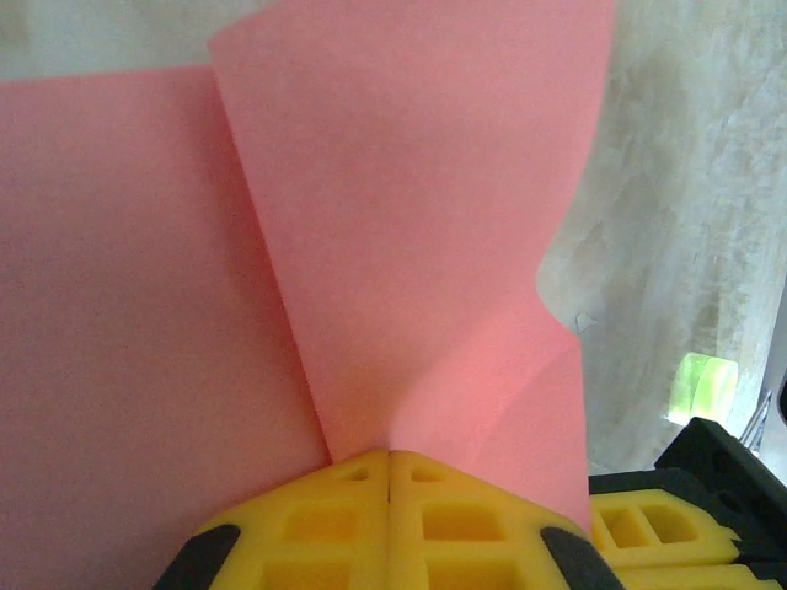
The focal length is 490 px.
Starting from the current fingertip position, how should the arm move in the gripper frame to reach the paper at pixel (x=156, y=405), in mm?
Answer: 30 millimeters to the left, 32 millimeters up, 19 millimeters back.
